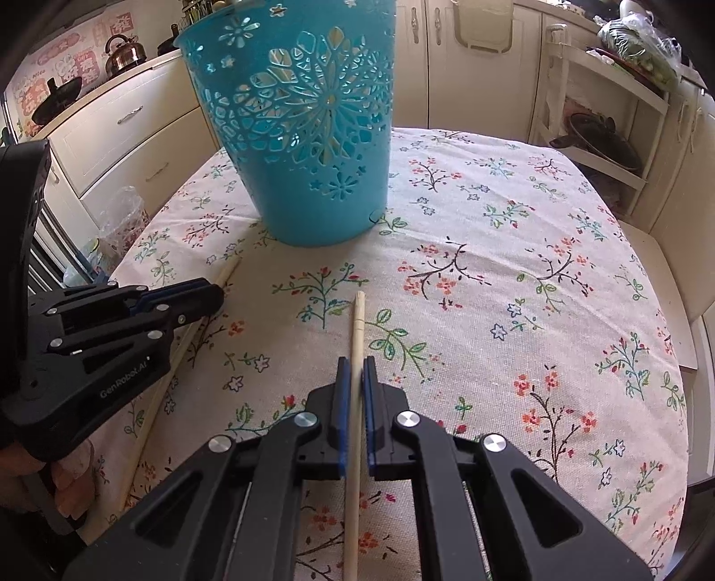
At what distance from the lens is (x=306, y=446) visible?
0.228 feet

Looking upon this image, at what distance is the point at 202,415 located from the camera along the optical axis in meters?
0.119

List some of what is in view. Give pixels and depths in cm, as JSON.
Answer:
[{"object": "floral tablecloth", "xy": [514, 277], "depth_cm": 15.1}, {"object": "tall turquoise cut-out basket", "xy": [308, 134], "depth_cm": 11.4}]

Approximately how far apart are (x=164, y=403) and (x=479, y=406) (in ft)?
0.556

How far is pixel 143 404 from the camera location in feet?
0.400

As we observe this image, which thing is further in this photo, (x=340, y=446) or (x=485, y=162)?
(x=485, y=162)

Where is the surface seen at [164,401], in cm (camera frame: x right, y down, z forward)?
(-11.4, 6.0, 12.4)

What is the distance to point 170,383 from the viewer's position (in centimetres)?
13.1

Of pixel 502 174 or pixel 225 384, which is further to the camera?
pixel 502 174

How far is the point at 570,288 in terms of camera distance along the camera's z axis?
0.461ft

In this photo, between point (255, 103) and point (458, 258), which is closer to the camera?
point (255, 103)

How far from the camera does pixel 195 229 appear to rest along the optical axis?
217 millimetres

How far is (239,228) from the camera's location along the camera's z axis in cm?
20.8

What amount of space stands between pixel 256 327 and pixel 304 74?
0.438ft

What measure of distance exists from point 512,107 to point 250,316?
0.989 meters

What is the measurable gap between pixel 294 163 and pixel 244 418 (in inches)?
5.15

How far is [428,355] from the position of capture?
130 mm

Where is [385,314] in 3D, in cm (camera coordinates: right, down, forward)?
(1.4, 0.8, 14.6)
